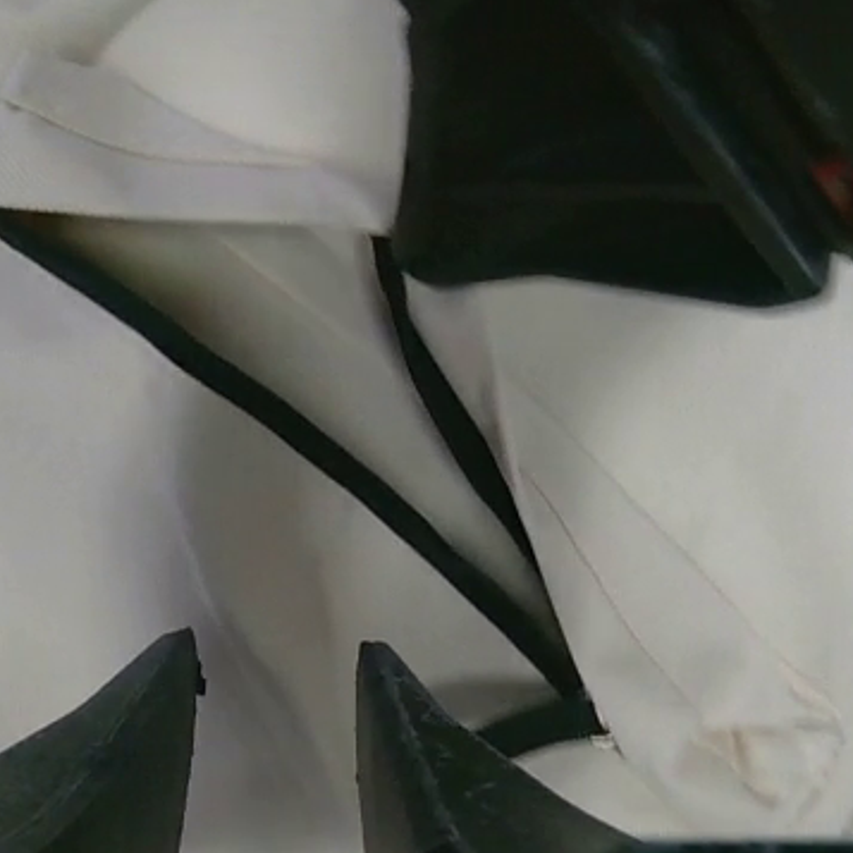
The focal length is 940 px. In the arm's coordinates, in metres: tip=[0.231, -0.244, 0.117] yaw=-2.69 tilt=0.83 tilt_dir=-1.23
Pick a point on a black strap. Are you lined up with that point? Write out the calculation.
Black strap: pixel (84, 278)
Going straight down, the gripper lands at: (262, 615)
Error right in the picture ~ -0.034 m
Error up in the picture ~ 0.063 m
Picture right, in the arm's axes = (cos(yaw), sin(yaw)) = (cos(-2.69), sin(-2.69)) = (-0.900, -0.436)
Picture up, in the arm's axes = (-sin(yaw), cos(yaw)) = (0.436, -0.900)
Move = error right * picture right + error up * picture up = -0.034 * (-0.900, -0.436) + 0.063 * (0.436, -0.900) = (0.058, -0.042) m
New position = tip + move = (0.231, -0.244) + (0.058, -0.042) = (0.289, -0.286) m
Length of the move = sqrt(0.058**2 + (-0.042)**2) = 0.072 m
Lined up (within 0.02 m)? 0.072 >= 0.02, so no
